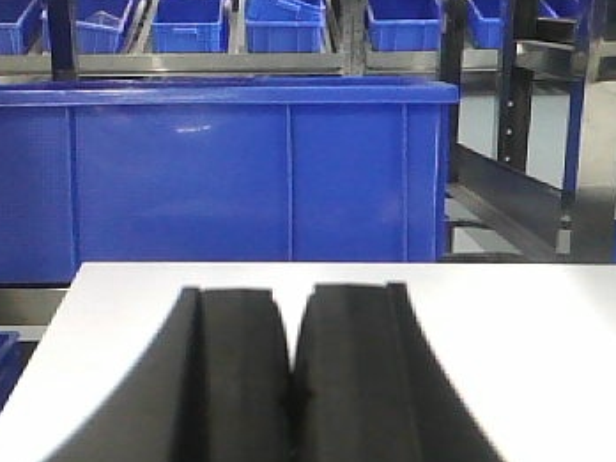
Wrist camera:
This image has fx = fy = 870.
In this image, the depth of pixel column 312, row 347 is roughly 0.10 meters.
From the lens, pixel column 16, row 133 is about 0.74 meters away.
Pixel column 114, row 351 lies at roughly 0.57 meters from the camera.
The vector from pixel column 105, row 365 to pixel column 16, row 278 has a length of 0.25 meters.
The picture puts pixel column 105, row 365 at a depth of 0.56 meters.
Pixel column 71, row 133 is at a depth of 0.73 meters.
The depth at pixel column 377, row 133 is 0.74 meters.
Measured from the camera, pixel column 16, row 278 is 0.77 meters away.
